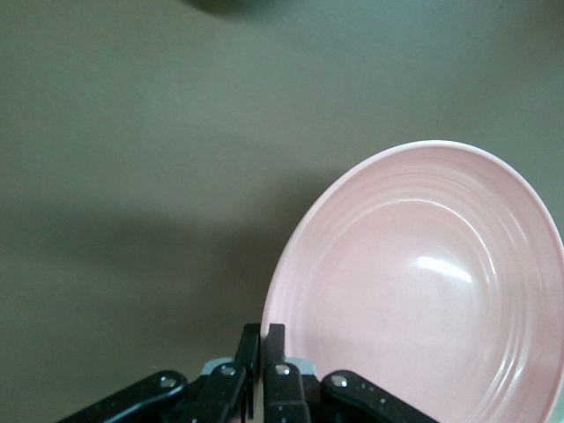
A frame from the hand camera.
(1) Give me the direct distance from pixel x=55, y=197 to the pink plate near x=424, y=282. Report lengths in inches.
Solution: Looks like 8.8 in.
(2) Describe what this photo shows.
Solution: A shiny, light pink round dish fills much of the right side, with a bright reflection on its surface. The black jaws of a gripper are at the bottom, right by the dish's rim. The background is a plain greyish-green surface with soft shadows.
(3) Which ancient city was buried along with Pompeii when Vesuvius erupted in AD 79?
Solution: Herculaneum
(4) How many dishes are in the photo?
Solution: Just one.
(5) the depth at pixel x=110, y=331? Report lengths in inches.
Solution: I'd estimate 9.0 in.
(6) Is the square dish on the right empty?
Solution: The dish is round rather than square, and it looks empty.
